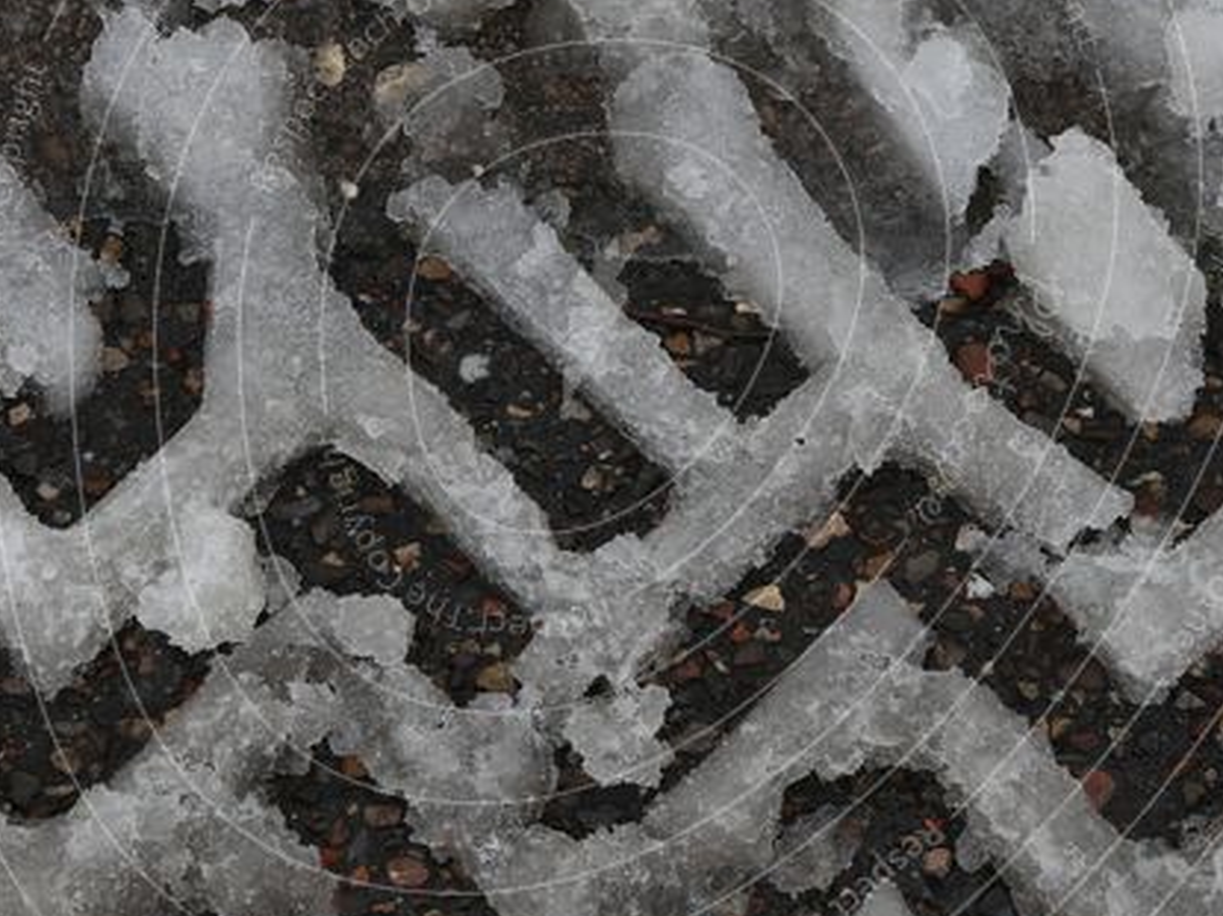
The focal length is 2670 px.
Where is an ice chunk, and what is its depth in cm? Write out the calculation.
Location: (1112, 278)
Edges: (1050, 148), (1180, 413)
Span in pixels = √((1180 − 1050)² + (413 − 148)²) = 295 px
True span ≈ 4.5 cm
Depth = focal length × true span ÷ span in pixels = 2670 × 4.5 ÷ 295 = 40.7 cm
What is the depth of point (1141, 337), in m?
0.406
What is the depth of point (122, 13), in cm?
40.8
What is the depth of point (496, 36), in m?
0.409
